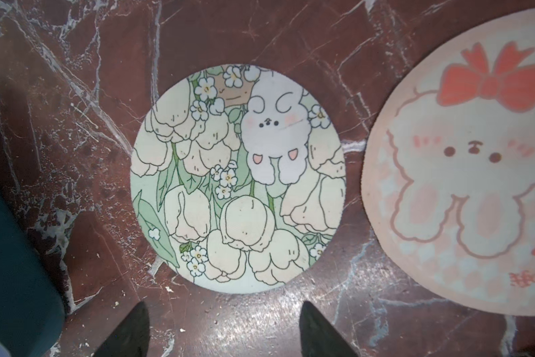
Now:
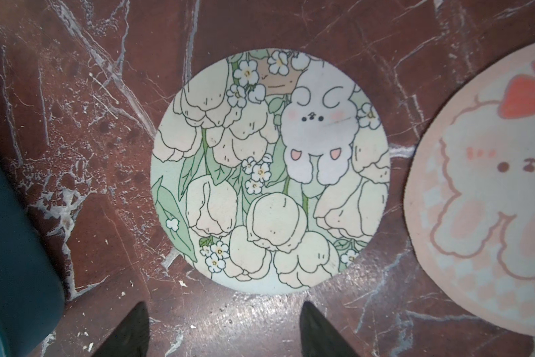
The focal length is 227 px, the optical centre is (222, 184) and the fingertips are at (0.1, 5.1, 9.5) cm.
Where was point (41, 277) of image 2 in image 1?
[40, 292]
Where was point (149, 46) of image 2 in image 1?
[120, 74]
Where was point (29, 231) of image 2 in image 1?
[29, 250]
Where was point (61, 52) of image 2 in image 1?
[46, 87]
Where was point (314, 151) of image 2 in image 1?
[273, 153]
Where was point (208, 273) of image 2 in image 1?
[190, 277]
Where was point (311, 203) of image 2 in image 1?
[276, 202]
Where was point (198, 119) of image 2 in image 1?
[168, 135]
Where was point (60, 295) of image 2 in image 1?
[60, 309]
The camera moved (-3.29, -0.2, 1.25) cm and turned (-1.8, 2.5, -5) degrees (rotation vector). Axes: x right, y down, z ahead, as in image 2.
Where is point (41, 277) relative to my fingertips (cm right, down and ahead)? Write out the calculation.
Same point in image 1: (40, 292)
Lens distortion: small
Without the rotation = (40, 292) rotated by (1.8, -2.5, 5) degrees = (17, 270)
Parallax in x = 17 - 41 = -24 px
Pixels from centre = 17 - 222 = -205 px
Depth = (focal length * move right - pixels from centre * move ahead) / parallax = (227 * (-3.29) - (-205) * 1.25) / (-24) = (-746.83 - (-256.25)) / (-24) = -490.58 / (-24) = 20.4 cm
Right of the camera ≈ -16.3 cm
Down from the camera ≈ 7.9 cm
From the fingertips = (right, down, depth) - fingertips = (-16.3, 7.9, 20.4) - (0.1, 5.1, 9.5) = (-16.4, 2.8, 10.9) cm
Would closing now pinch that exact spot? no
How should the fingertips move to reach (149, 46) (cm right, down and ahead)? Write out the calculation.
Same point in image 1: (120, 74)
Lens distortion: small
Without the rotation = (120, 74) rotated by (1.8, -2.5, 5) degrees = (117, 53)
Parallax in x = 117 - 149 = -32 px
Pixels from centre = 117 - 222 = -105 px
Depth = (focal length * move right - pixels from centre * move ahead) / parallax = (227 * (-3.29) - (-105) * 1.25) / (-32) = (-746.83 - (-131.25)) / (-32) = -615.58 / (-32) = 19.2 cm
Right of the camera ≈ -6.1 cm
Down from the camera ≈ -10.9 cm
From the fingertips = (right, down, depth) - fingertips = (-6.1, -10.9, 19.2) - (0.1, 5.1, 9.5) = (-6.2, -16.0, 9.7) cm
Would closing now pinch that exact spot? no
